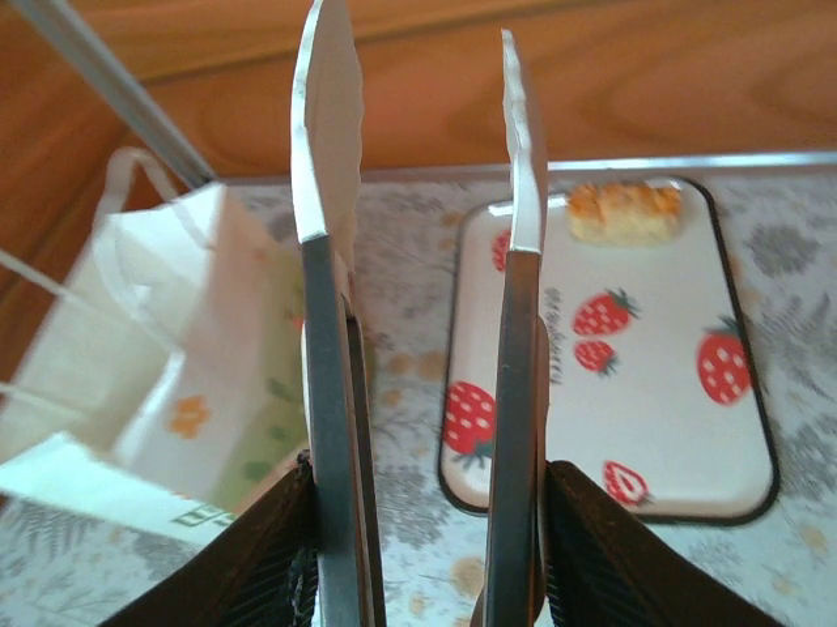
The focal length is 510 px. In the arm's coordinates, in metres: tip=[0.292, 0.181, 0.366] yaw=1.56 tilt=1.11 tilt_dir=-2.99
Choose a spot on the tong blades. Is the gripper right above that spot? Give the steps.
Tong blades: pixel (327, 196)
Where the gripper would land: (585, 625)
Error right in the image ≈ -0.013 m
Error up in the image ≈ 0.056 m
Image right, in the arm's axes = (cos(yaw), sin(yaw)) = (cos(1.56), sin(1.56)) = (0.011, 1.000)
Image up, in the arm's axes = (-sin(yaw), cos(yaw)) = (-1.000, 0.011)
Move = error right × image right + error up × image up = -0.013 × (0.011, 1.000) + 0.056 × (-1.000, 0.011) = (-0.056, -0.012) m
New position = tip + move = (0.292, 0.181) + (-0.056, -0.012) = (0.236, 0.169) m
Length of the move = √((-0.056)² + (-0.012)²) = 0.057 m
Lined up (within 0.02 m)? 0.057 ≥ 0.02, so no
